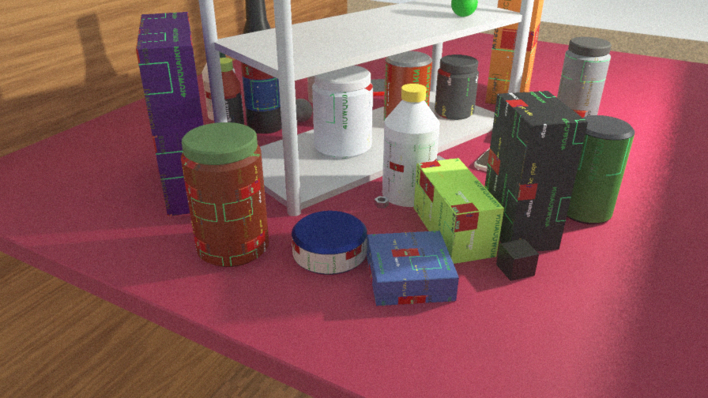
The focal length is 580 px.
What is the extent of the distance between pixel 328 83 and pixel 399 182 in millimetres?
175

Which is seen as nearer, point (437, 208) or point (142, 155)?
point (437, 208)

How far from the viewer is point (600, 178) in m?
0.687

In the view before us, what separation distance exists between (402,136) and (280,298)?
0.251 meters

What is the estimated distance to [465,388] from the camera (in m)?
0.502

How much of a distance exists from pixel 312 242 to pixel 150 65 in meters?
0.265

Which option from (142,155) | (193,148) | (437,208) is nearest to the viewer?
(193,148)

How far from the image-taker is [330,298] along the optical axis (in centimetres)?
60.2

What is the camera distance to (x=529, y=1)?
34.72 inches

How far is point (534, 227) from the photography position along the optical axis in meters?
0.655

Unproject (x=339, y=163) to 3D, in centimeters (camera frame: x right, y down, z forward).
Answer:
(-2.1, -5.2, 84.4)

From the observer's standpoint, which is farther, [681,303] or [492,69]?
[492,69]

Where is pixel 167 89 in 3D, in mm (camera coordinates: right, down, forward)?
(-210, -124, 658)

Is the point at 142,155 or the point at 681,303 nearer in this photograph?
the point at 681,303

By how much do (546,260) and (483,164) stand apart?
22.3 cm

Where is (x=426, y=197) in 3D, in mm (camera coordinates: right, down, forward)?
(87, -2, 703)

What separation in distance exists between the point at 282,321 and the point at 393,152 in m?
0.266

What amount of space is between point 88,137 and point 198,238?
425 mm

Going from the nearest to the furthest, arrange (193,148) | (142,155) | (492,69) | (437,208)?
(193,148) < (437,208) < (142,155) < (492,69)

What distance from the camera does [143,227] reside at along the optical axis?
71.7 cm

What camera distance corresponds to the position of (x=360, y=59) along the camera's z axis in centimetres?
71.7

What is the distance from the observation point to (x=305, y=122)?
0.998m

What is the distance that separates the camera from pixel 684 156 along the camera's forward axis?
0.887 meters
